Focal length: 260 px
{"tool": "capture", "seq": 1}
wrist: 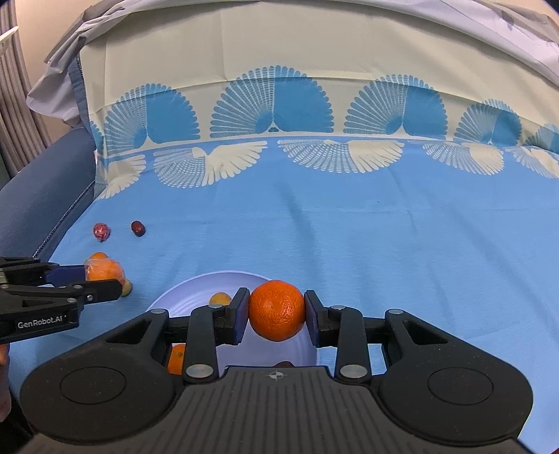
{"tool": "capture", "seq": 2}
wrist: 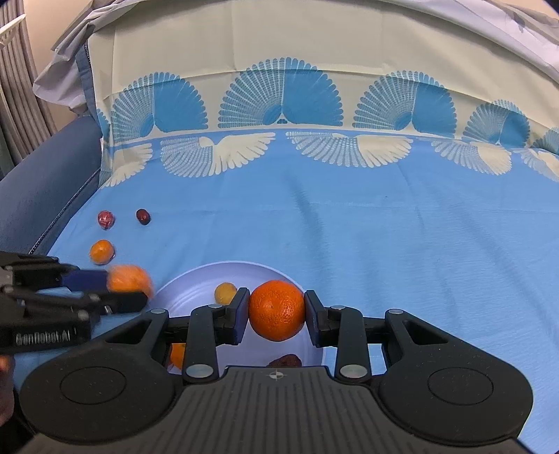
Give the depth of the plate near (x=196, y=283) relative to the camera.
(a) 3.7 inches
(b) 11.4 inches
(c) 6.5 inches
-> b
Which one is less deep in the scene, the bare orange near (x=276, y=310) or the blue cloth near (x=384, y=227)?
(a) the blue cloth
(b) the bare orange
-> b
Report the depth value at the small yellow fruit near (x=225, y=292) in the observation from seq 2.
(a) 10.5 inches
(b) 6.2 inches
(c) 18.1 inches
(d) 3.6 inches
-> a
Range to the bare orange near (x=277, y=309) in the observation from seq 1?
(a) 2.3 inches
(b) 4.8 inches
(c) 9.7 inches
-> b
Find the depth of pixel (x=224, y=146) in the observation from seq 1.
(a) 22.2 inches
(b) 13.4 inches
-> a
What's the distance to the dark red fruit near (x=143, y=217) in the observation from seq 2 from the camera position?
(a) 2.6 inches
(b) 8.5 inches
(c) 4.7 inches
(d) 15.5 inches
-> d
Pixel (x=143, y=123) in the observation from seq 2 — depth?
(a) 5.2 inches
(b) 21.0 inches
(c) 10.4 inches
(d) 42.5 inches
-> b
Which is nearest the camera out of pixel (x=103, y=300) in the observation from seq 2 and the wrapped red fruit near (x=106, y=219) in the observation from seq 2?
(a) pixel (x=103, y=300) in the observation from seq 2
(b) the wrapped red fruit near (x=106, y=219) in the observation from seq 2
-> a
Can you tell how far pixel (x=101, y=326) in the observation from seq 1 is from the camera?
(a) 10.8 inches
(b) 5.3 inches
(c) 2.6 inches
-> a
